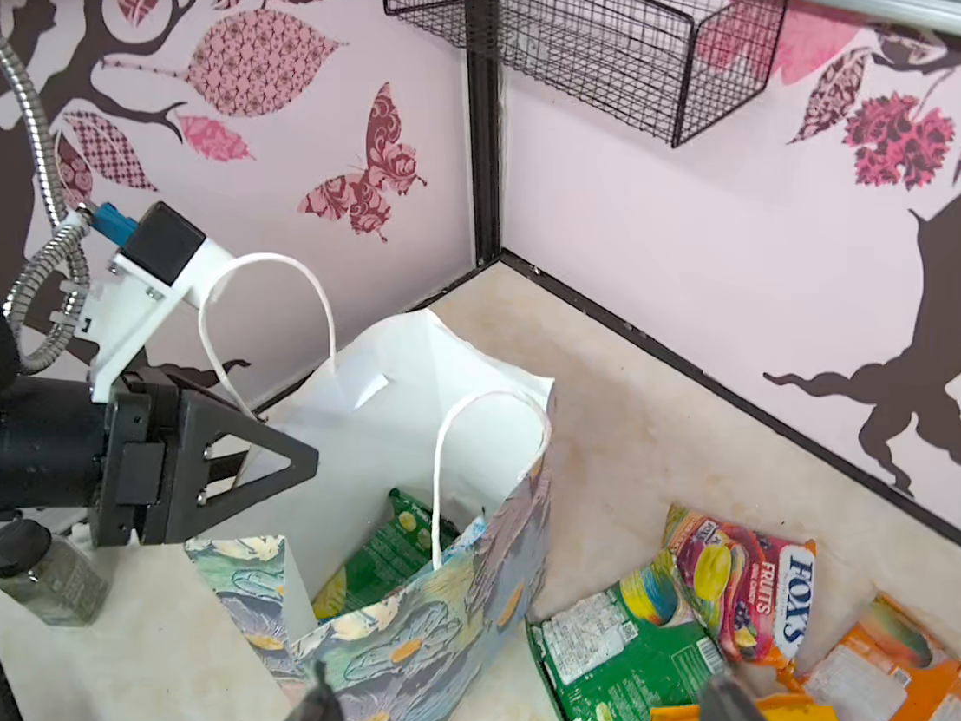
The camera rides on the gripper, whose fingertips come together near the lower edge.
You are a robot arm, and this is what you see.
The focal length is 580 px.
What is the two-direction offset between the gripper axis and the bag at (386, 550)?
Go 104 millimetres to the left and 249 millimetres down.
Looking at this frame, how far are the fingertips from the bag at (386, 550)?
The bag at (386, 550) is 412 millimetres away.
